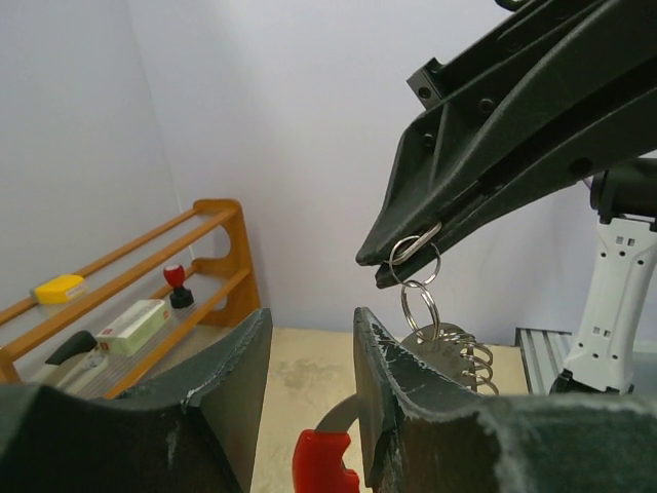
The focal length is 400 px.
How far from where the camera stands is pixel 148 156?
2.717 feet

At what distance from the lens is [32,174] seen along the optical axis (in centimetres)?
60.7

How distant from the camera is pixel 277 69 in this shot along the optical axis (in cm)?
73.2

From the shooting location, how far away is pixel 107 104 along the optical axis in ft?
2.392

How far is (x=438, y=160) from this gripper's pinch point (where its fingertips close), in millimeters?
77

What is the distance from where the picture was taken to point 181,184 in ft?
2.939

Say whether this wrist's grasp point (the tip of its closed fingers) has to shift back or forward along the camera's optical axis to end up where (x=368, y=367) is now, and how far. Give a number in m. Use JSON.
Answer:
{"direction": "back", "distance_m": 0.047}

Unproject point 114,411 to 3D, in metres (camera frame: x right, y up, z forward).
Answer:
(-0.023, -0.017, 0.042)

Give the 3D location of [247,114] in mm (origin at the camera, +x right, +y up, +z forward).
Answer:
(-169, 267, 784)

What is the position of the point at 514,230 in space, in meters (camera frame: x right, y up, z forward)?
(0.330, 0.035, 0.724)

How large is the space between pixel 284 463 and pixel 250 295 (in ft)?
1.247

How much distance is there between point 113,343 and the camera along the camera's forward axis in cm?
60.0

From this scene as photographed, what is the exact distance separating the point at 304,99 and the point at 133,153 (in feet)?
1.180

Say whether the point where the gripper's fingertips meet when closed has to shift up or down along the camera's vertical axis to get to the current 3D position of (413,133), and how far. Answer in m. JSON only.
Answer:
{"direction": "up", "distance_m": 0.079}

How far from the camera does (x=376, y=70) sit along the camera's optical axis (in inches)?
26.97

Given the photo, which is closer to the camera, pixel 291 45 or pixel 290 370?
pixel 291 45

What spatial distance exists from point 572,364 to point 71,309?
0.597m

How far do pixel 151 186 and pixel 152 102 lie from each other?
17.7cm

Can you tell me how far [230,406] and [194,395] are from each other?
0.047 feet

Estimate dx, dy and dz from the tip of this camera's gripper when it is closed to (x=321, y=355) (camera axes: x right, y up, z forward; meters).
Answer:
(-0.016, -0.190, 0.662)

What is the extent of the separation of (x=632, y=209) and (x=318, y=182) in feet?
1.712

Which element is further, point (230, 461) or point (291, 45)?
point (291, 45)

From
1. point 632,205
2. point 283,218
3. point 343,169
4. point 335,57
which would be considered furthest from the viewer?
point 283,218

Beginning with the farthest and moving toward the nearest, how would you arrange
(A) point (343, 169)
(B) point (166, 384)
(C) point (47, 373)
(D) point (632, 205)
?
(A) point (343, 169) → (C) point (47, 373) → (D) point (632, 205) → (B) point (166, 384)

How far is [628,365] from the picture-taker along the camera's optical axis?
0.445 m

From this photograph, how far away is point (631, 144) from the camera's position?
5.18 inches
